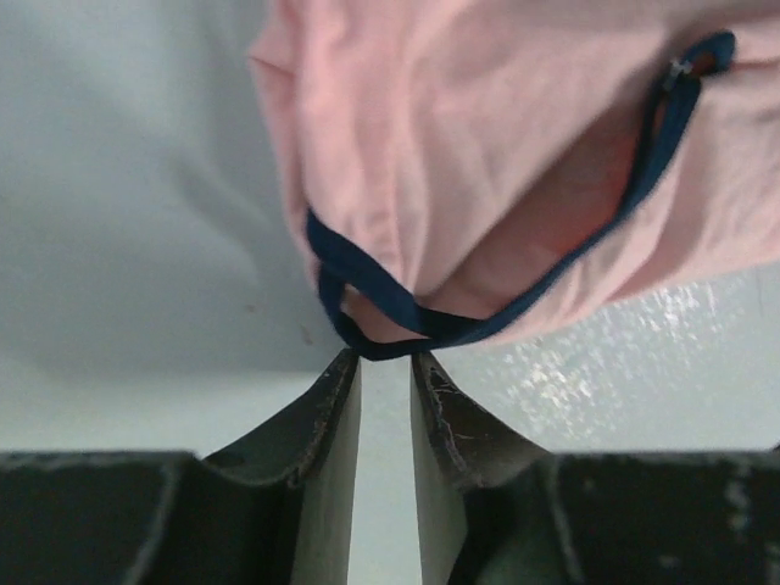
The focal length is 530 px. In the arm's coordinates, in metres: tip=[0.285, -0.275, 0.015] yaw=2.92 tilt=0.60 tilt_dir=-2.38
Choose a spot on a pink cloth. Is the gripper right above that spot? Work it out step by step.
Pink cloth: at (453, 106)
Where the gripper would land: (381, 360)
Error right in the image ≈ 0.019 m
Error up in the image ≈ 0.068 m
Image right, in the arm's axes = (cos(yaw), sin(yaw)) = (cos(2.92), sin(2.92)) = (-0.976, 0.220)
Image up, in the arm's axes = (-sin(yaw), cos(yaw)) = (-0.220, -0.976)
Move = error right × image right + error up × image up = 0.019 × (-0.976, 0.220) + 0.068 × (-0.220, -0.976) = (-0.034, -0.062) m
New position = tip + move = (0.285, -0.275) + (-0.034, -0.062) = (0.251, -0.337) m
Distance to move = √((-0.034)² + (-0.062)²) = 0.071 m
Lined up (within 0.02 m)? 0.071 ≥ 0.02, so no
